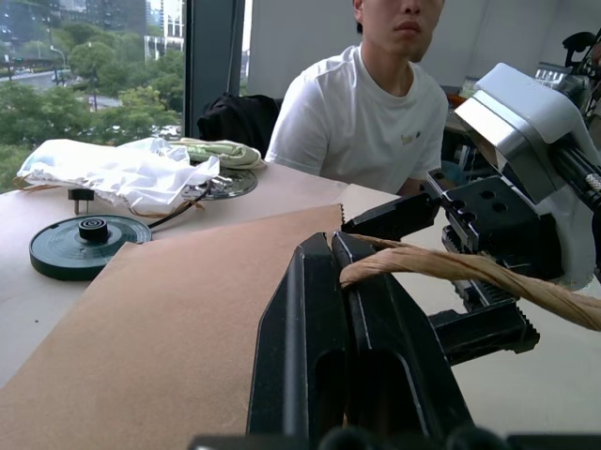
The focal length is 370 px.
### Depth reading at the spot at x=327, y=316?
roughly 62 mm

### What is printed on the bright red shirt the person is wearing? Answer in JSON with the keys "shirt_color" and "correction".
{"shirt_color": "white", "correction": "The person's shirt is white, not bright red."}

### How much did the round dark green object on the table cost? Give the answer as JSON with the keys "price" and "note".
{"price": null, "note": "The photo does not show what it cost, so I can't tell."}

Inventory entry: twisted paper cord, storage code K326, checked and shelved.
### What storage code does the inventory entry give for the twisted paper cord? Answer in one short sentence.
The storage code for the twisted paper cord is K326.

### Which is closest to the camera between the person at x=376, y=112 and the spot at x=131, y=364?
the spot at x=131, y=364

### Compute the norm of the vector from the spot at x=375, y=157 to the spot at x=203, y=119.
roughly 418 mm

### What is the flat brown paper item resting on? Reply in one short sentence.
The brown paper item is resting on the pale table.

